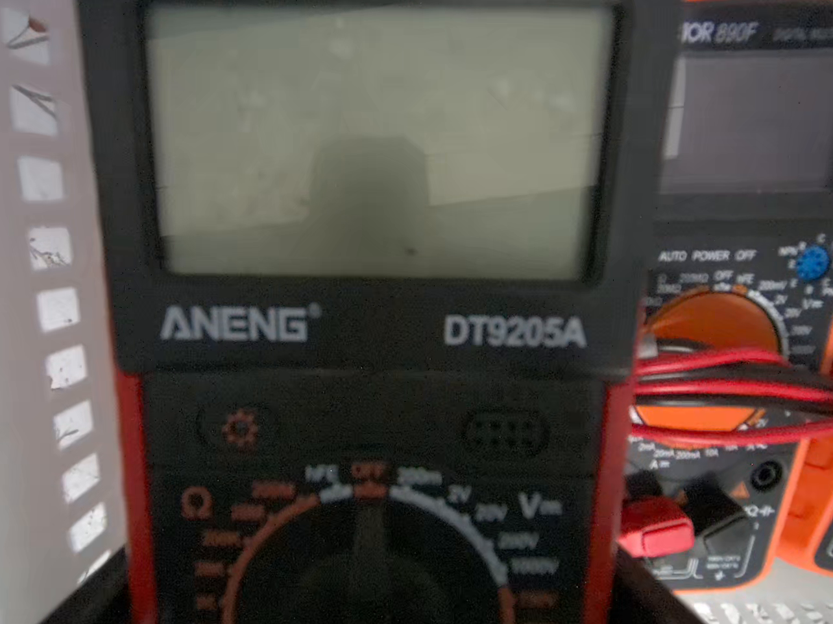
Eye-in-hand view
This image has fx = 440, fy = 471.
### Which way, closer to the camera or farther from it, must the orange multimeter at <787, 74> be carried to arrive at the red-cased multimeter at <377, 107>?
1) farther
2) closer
2)

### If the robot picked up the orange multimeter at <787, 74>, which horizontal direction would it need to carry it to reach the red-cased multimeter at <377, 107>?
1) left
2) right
1)

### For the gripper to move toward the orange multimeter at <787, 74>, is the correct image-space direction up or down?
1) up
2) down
1)

